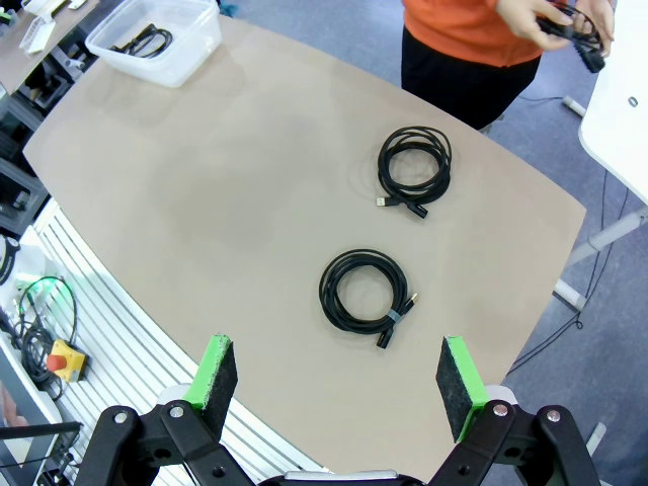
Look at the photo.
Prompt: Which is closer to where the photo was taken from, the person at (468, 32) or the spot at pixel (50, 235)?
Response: the person at (468, 32)

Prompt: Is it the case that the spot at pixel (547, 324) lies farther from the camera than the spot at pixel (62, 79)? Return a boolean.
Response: false

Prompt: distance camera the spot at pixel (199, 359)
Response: 543 mm

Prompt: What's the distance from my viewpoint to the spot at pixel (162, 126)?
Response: 678 mm

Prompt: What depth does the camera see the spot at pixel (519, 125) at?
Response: 1567 mm

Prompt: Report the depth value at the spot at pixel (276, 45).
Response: 707 mm

